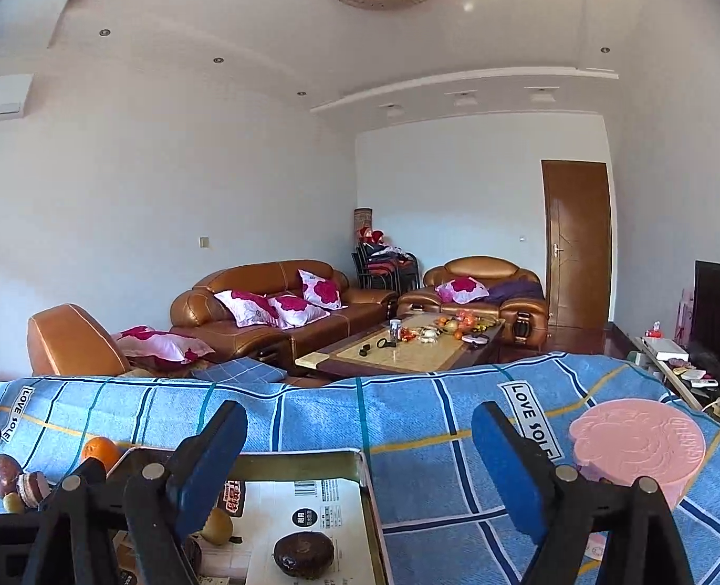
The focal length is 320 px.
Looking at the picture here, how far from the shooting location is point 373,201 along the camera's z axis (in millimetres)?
4572

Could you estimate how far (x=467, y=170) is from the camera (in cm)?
392.1

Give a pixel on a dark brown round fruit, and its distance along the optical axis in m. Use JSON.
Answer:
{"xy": [303, 555], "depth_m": 0.137}

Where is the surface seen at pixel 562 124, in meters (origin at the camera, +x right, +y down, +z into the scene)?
(2.658, -2.274, 3.218)

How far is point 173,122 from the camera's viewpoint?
2158mm

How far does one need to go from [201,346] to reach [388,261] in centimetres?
276.6

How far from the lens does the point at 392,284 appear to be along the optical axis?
3.937 m

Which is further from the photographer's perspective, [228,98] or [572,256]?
[572,256]

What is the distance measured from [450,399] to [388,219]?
4.375 metres

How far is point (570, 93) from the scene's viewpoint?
2.640 meters

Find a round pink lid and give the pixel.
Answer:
[638,445]

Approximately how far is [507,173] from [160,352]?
4.154m

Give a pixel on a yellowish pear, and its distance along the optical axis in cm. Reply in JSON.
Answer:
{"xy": [218, 525], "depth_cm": 16.0}

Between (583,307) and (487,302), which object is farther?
(583,307)

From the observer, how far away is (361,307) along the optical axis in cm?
315.3

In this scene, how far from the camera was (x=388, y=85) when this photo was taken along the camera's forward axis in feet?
10.528

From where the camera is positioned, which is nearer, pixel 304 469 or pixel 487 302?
pixel 304 469

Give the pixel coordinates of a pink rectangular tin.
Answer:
[386, 547]

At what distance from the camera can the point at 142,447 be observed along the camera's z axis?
0.201 meters

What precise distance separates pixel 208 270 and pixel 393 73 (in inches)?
110.60

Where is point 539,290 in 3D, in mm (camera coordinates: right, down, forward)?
(1912, -47, 3062)
